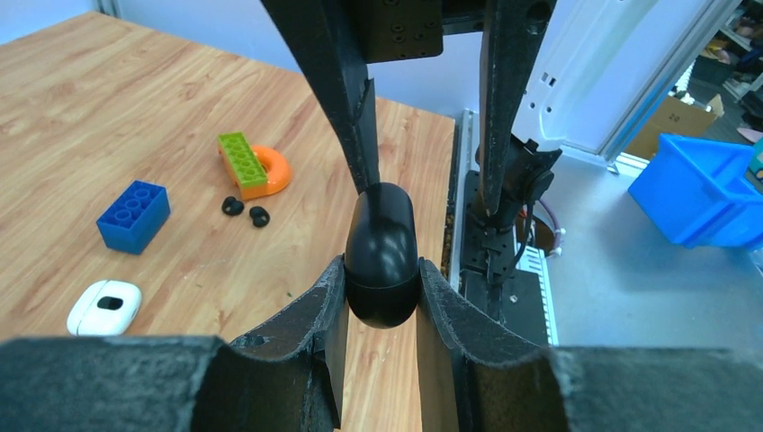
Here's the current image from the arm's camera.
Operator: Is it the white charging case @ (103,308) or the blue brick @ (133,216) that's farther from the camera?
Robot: The blue brick is further away.
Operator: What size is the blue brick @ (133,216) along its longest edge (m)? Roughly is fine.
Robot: That's around 0.08 m.
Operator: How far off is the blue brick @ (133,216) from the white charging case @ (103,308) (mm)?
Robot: It comes to 97 mm.
